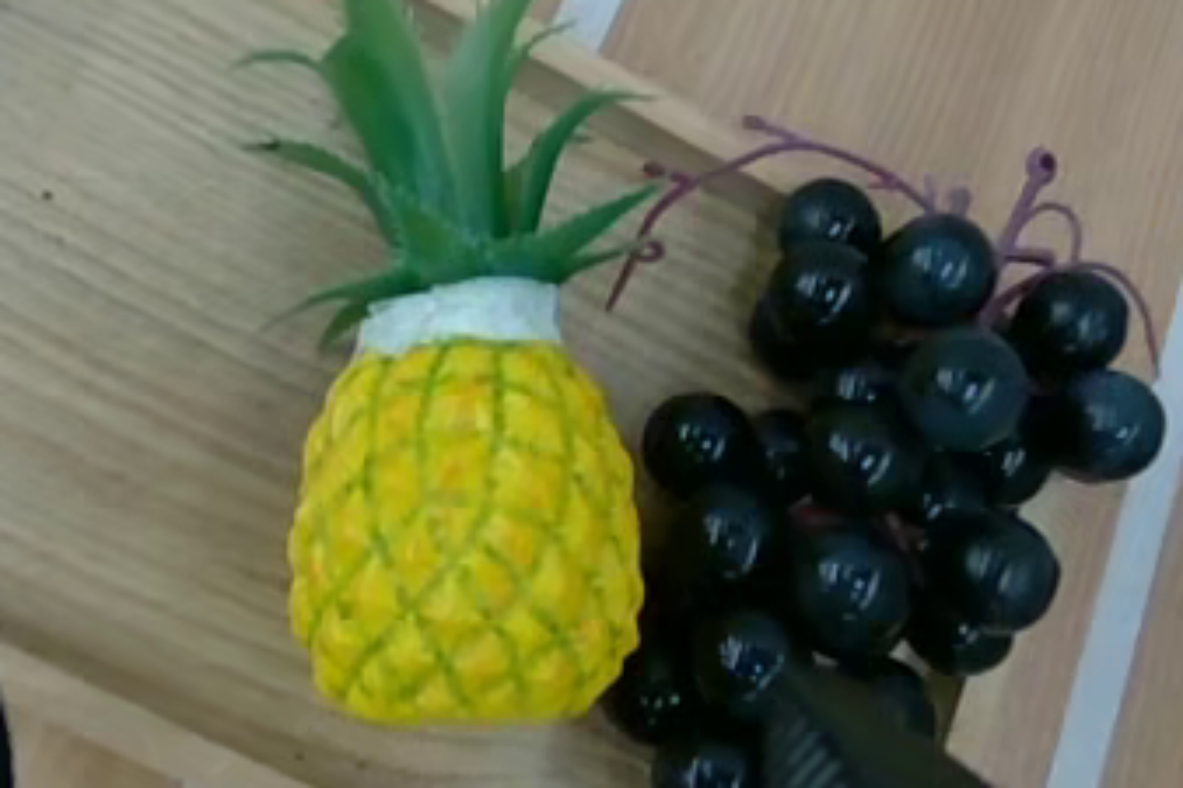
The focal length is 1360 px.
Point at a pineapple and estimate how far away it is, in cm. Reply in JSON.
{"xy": [467, 541], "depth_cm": 20.6}
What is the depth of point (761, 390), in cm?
28.5
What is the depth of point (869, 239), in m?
0.264
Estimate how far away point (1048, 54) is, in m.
0.336
